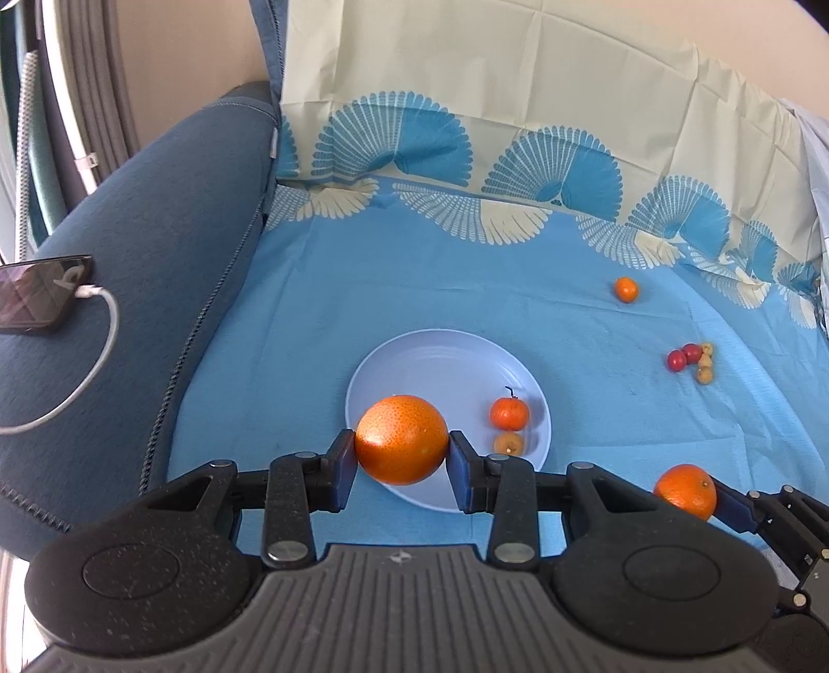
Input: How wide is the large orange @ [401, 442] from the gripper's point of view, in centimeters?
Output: The large orange @ [401, 442]: about 3.2 cm.
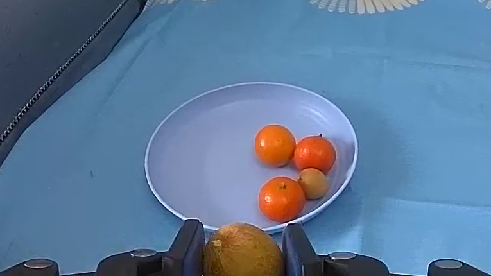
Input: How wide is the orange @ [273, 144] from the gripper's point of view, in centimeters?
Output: The orange @ [273, 144]: about 3.6 cm.
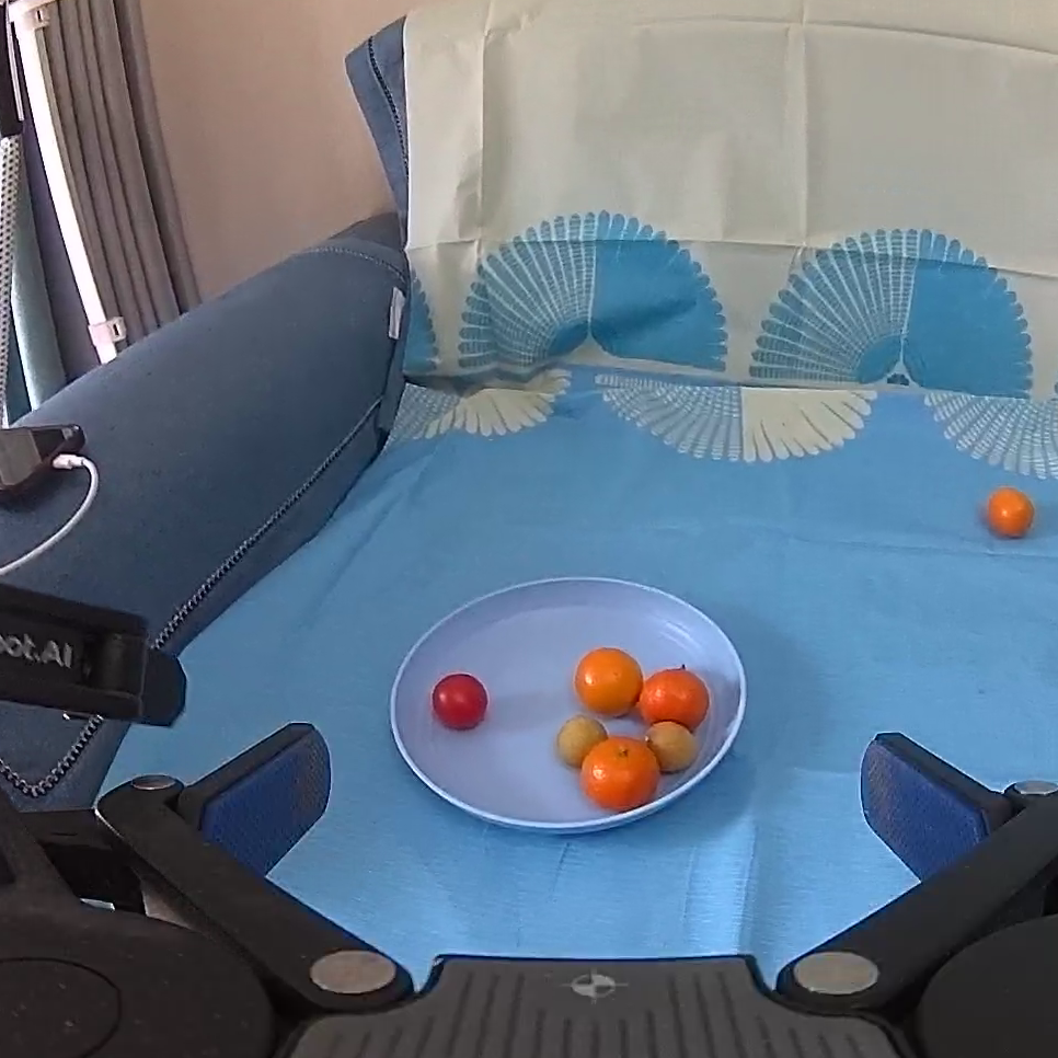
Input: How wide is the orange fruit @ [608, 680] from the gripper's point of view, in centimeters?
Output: The orange fruit @ [608, 680]: about 3.7 cm.
